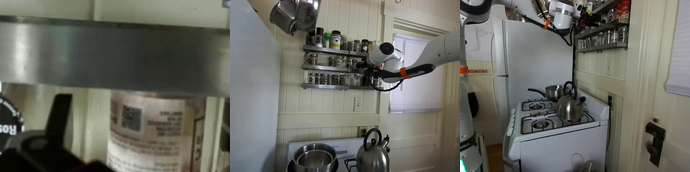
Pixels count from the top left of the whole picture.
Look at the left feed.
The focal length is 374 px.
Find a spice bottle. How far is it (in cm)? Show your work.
Pixel: (152, 146)
Opposite edges: (107, 139), (201, 146)
Size in the image = √((201 − 107)² + (146 − 139)²) = 94 px
Real size ≈ 4.2 cm
Depth = focal length × real size ÷ size in the image = 374 × 4.2 ÷ 94 = 16.7 cm
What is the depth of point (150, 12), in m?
0.229
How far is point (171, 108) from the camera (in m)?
0.153
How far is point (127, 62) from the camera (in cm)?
14.7
